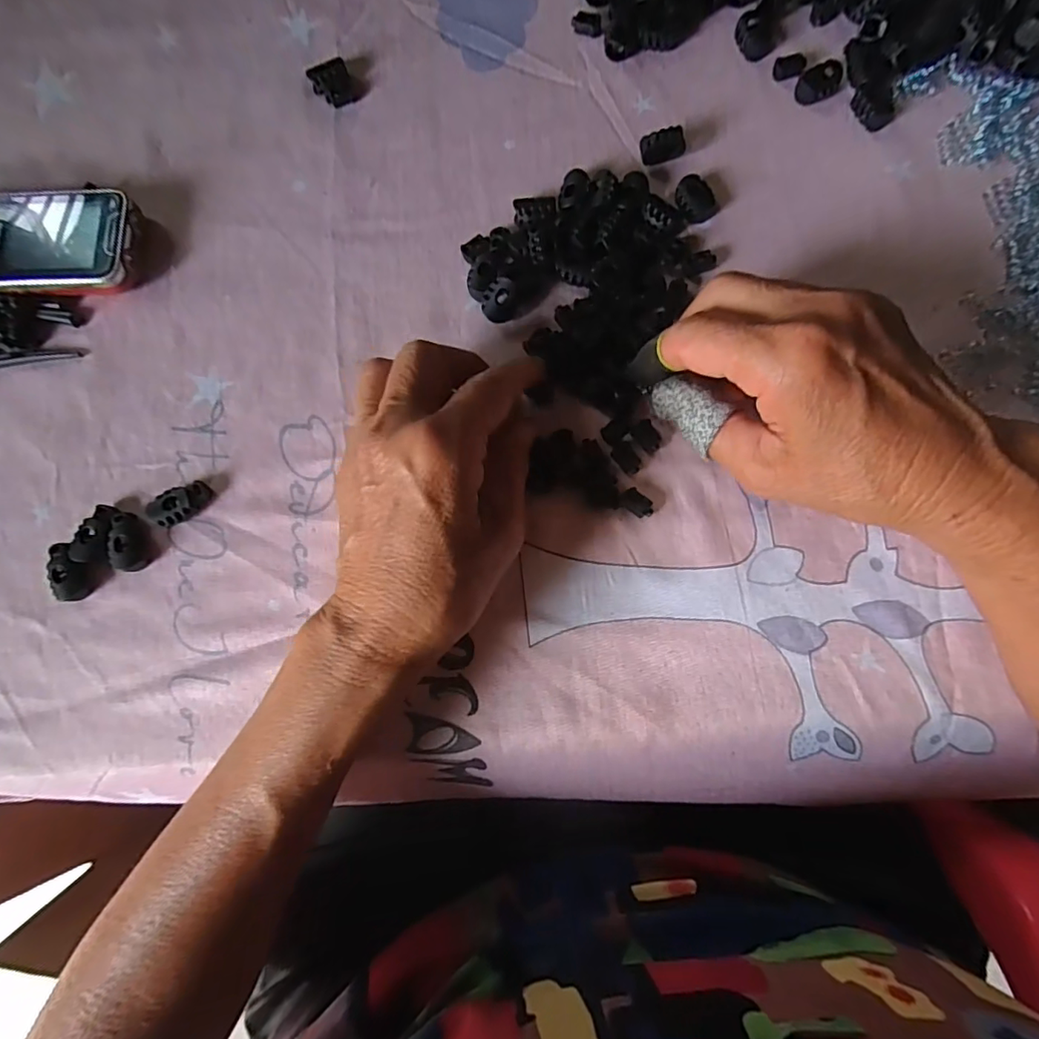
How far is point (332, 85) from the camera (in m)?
0.293
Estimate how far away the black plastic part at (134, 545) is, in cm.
26.2
